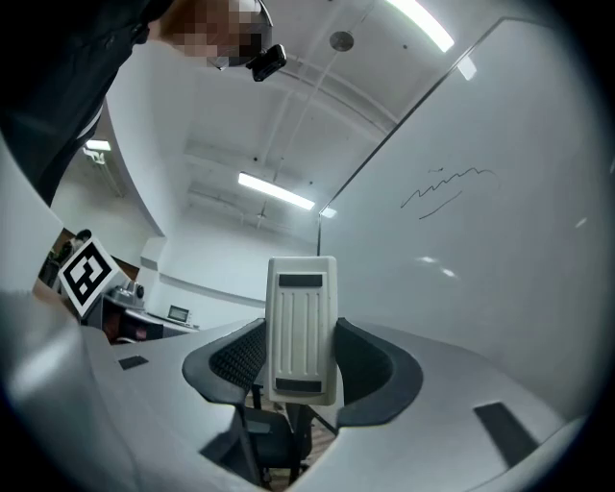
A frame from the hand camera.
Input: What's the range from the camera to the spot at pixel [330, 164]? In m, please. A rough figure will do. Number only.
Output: 2.2
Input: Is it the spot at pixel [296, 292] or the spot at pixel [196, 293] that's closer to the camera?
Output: spot at pixel [296, 292]
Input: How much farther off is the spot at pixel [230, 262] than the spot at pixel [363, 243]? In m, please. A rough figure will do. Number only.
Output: 2.3
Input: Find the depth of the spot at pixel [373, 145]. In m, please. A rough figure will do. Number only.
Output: 1.8
